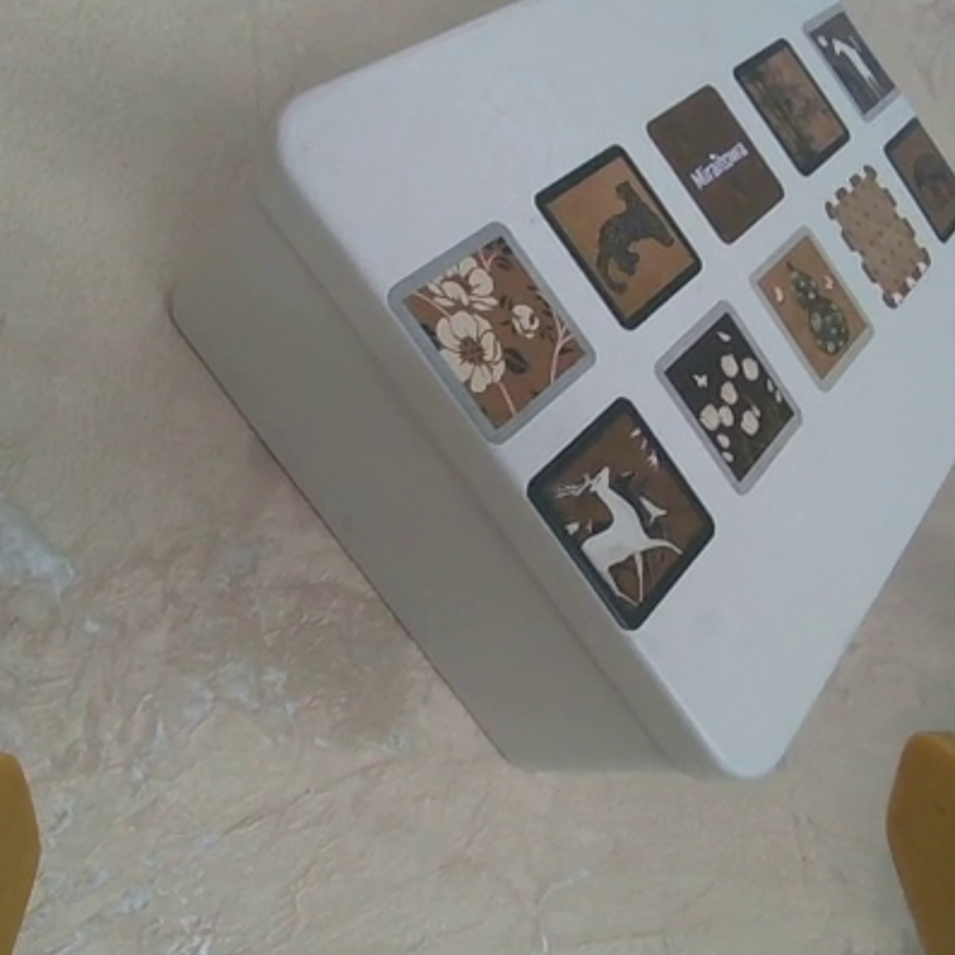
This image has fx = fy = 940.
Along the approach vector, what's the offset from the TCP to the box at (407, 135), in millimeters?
143

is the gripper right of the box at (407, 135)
yes

